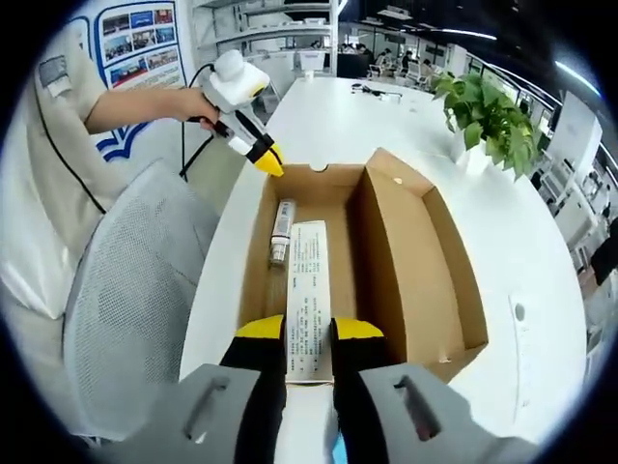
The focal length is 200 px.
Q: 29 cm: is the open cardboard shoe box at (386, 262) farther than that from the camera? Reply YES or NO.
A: NO.
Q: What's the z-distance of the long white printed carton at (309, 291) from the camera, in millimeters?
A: Depth: 126 mm.
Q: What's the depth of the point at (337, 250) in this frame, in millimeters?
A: 312 mm.
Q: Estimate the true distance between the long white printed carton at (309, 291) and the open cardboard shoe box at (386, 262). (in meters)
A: It's about 0.126 m.
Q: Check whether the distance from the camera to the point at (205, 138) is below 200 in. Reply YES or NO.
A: YES.
